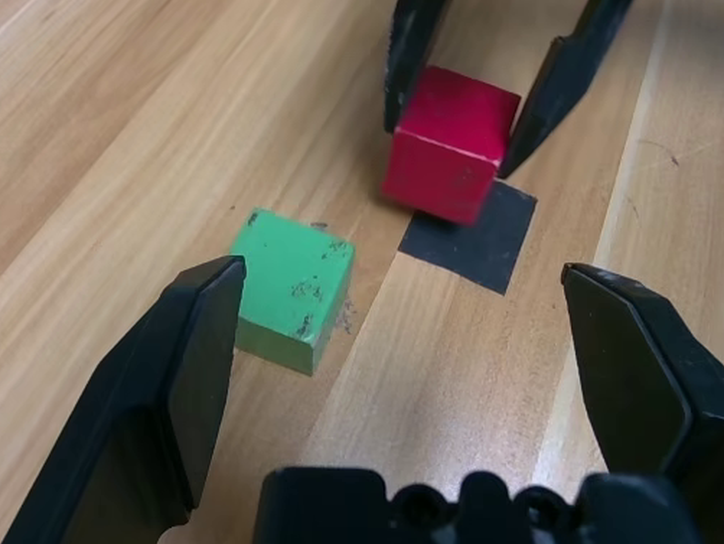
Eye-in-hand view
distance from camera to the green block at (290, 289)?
~186mm

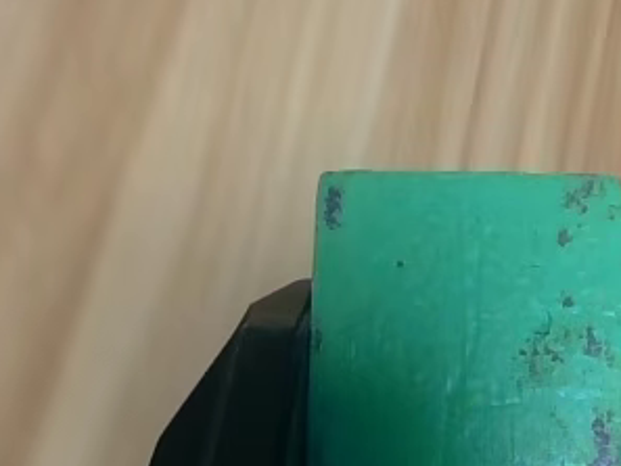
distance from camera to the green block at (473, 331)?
~98mm

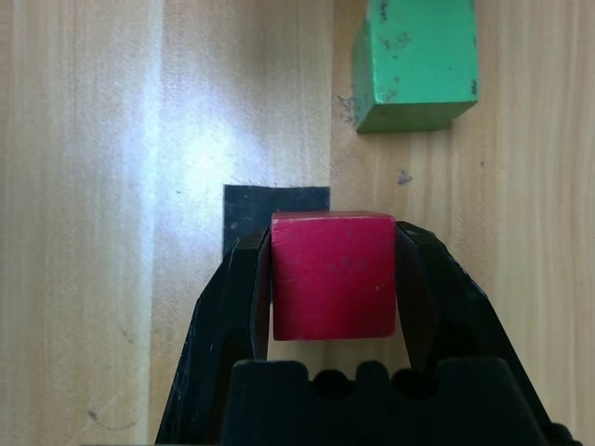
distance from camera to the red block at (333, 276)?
~114mm

